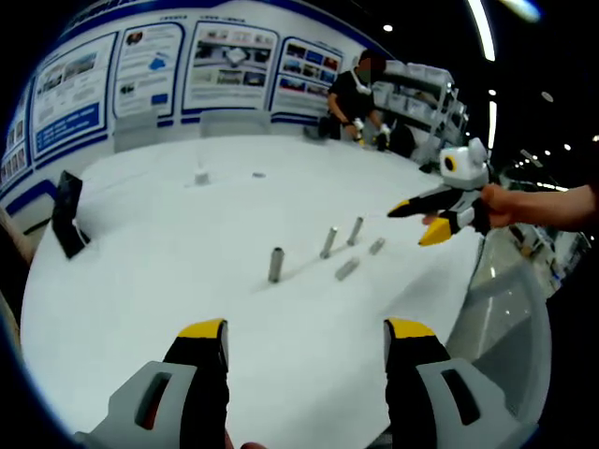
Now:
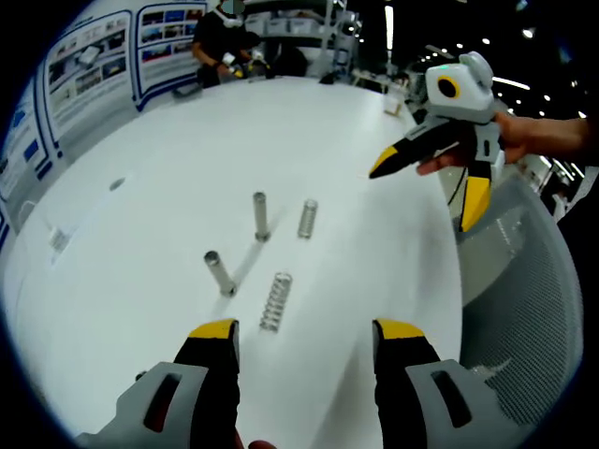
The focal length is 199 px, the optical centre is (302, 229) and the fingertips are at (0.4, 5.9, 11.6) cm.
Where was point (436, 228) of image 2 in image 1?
[453, 285]
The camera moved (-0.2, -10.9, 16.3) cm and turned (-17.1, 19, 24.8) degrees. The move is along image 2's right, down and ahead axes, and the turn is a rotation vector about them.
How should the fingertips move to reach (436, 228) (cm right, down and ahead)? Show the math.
Same point in image 1: (453, 285)
Lens distortion: too large to triangulate
Estimated depth ≈ 25.4 cm
Right of the camera ≈ 20.5 cm
Down from the camera ≈ -0.1 cm
From the fingertips = (right, down, depth) - fingertips = (20.5, -0.1, 25.4) - (0.4, 5.9, 11.6) = (20.1, -6.0, 13.8) cm
Would closing now pinch that exact spot? no
